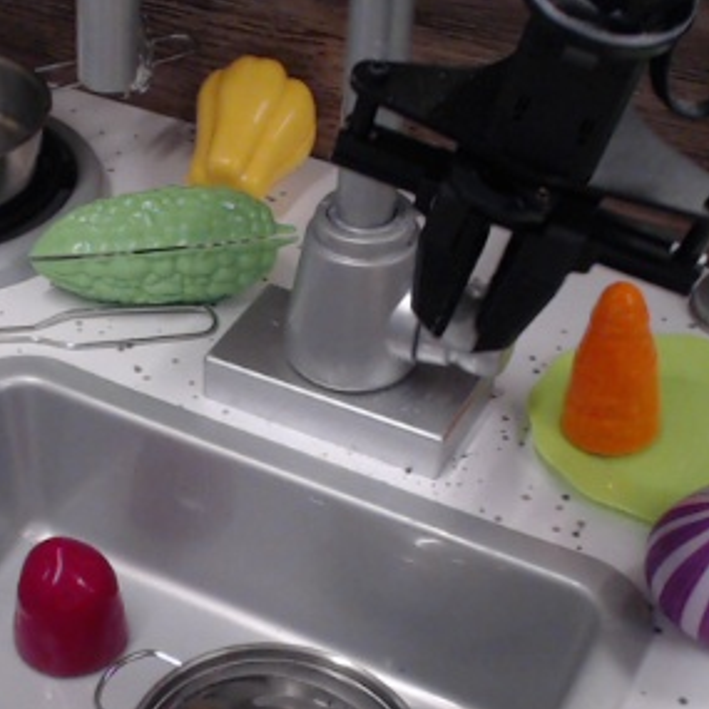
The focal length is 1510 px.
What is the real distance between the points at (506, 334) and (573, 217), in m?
0.042
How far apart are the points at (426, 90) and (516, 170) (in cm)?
3.3
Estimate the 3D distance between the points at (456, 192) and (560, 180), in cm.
2.8
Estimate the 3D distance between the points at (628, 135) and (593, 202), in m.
0.020
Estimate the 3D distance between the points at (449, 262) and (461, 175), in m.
0.025
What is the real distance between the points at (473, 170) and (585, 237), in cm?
3.4
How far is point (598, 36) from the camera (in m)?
0.341
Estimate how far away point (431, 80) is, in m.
0.396
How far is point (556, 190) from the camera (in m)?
0.406
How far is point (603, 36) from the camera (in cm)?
34.2
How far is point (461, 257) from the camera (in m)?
0.409
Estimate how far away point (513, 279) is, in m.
0.409
